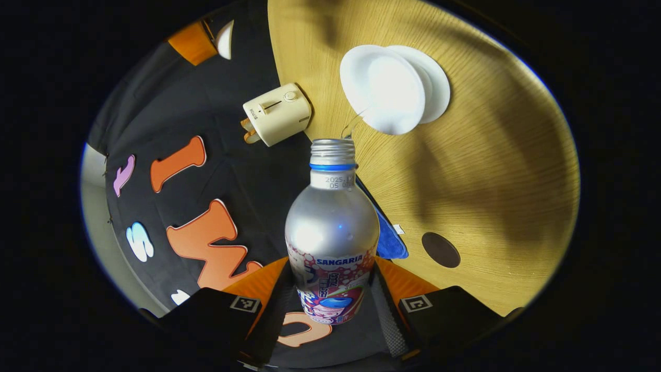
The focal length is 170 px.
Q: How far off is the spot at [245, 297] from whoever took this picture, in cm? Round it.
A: 6 cm
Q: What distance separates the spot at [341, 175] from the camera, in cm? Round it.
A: 9 cm
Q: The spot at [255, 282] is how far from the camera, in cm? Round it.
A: 8 cm
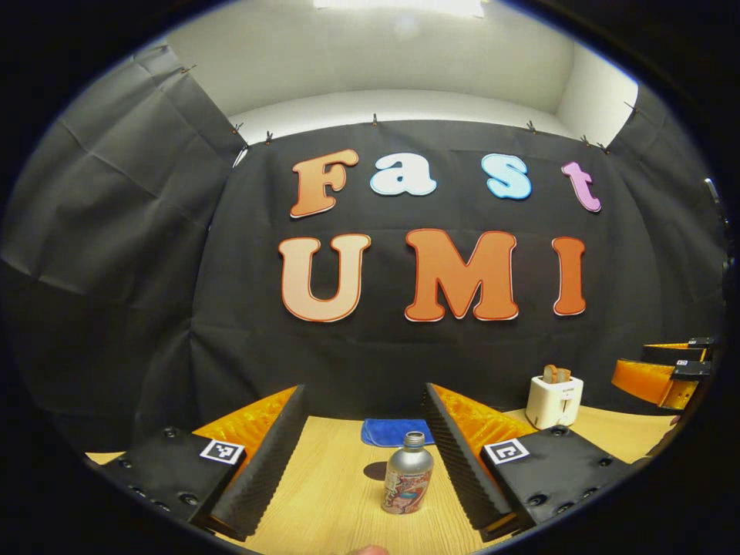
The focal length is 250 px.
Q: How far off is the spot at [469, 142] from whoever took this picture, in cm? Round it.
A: 90 cm
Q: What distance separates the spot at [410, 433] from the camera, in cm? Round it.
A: 27 cm
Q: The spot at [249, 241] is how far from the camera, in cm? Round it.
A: 82 cm
